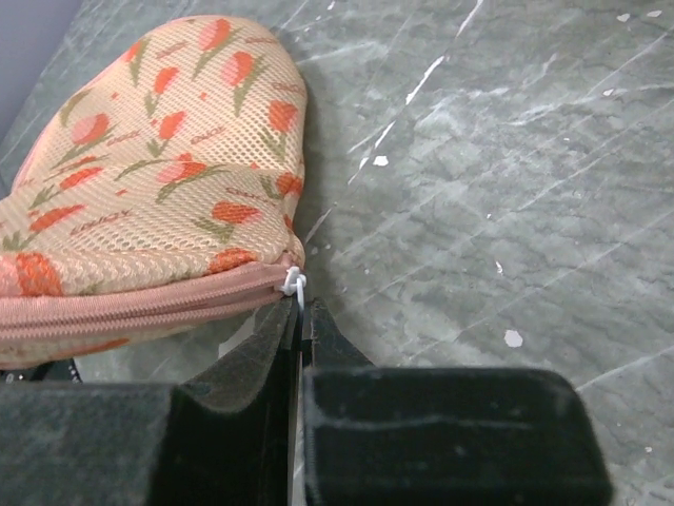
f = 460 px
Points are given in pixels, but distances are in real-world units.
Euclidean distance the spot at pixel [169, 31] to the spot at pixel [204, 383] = 30.5cm
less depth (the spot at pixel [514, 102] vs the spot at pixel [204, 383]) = The spot at pixel [204, 383]
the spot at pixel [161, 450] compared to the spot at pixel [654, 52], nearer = The spot at pixel [161, 450]
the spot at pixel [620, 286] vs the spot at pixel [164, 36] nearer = The spot at pixel [620, 286]
